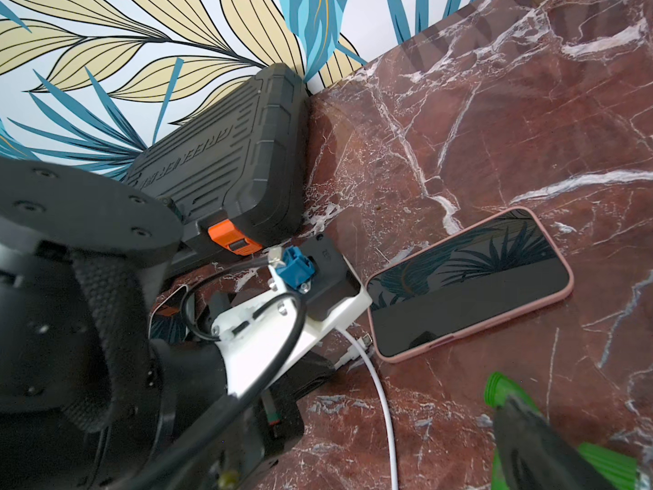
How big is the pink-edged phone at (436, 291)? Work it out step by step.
True size ~ 15.0 cm
Edges: (369, 317), (555, 246)
Apparent size = sqrt((555 - 369)**2 + (317 - 246)**2) = 199 px
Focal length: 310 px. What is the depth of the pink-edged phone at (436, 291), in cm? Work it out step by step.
Depth = focal length * true size / apparent size = 310 * 15.0 / 199 = 23.4 cm
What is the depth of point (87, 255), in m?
0.090
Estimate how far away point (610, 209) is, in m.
0.221
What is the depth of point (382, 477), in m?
0.210
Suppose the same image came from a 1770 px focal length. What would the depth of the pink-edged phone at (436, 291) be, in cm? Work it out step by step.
Depth = focal length * true size / apparent size = 1770 * 15.0 / 199 = 133.4 cm
